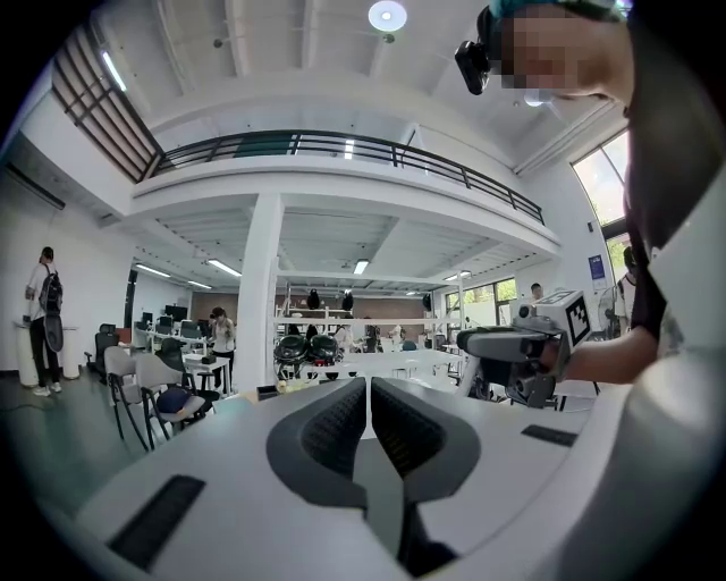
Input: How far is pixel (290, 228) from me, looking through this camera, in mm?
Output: 2552 millimetres
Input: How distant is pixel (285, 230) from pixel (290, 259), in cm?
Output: 129.0 centimetres
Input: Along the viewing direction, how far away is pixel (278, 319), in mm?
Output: 1396 millimetres
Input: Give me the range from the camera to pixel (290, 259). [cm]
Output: 380.7 centimetres
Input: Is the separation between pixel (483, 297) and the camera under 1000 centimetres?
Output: yes
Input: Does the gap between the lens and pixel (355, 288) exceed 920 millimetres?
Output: yes
